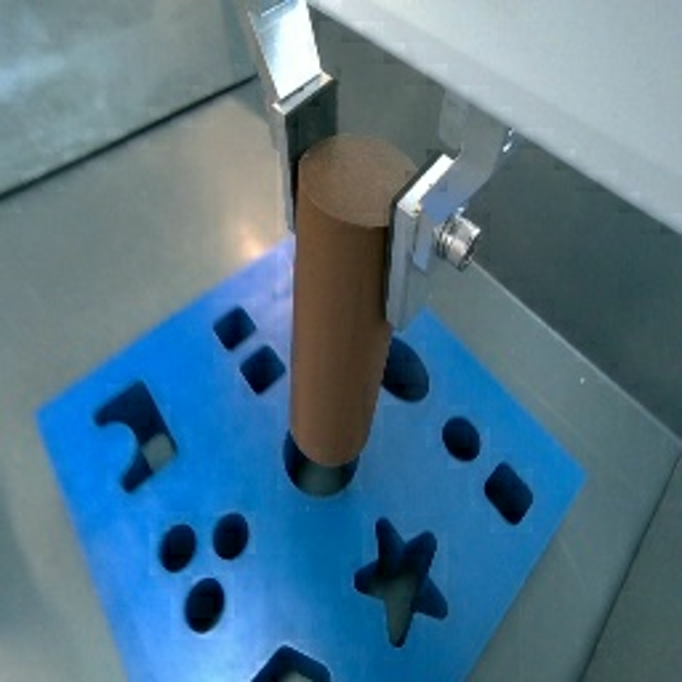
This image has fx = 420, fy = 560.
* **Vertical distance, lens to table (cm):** 26.7
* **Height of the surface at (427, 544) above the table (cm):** 4.2
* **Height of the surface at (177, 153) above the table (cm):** 0.0
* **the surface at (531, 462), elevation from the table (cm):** 5.1
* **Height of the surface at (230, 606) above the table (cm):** 5.2
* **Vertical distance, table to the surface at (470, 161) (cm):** 21.0
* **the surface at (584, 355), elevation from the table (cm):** 0.0
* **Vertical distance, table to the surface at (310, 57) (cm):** 20.8
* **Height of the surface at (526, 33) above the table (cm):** 23.9
